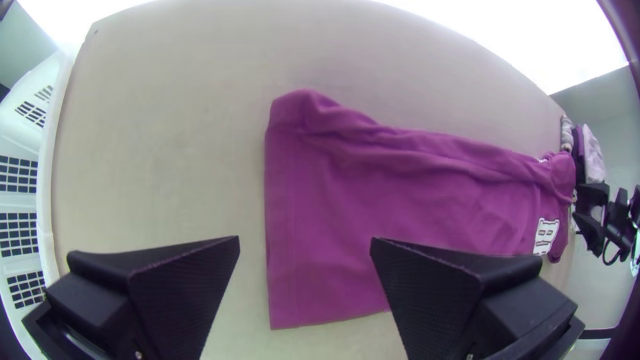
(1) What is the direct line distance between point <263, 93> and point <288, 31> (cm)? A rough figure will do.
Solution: 8 cm.
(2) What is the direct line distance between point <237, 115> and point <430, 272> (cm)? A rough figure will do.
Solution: 17 cm.
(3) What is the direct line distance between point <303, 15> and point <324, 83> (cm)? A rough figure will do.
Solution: 9 cm.
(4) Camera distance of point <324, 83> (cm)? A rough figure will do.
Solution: 19 cm.
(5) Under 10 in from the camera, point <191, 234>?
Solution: Yes.
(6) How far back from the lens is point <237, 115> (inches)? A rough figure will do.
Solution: 7 in.
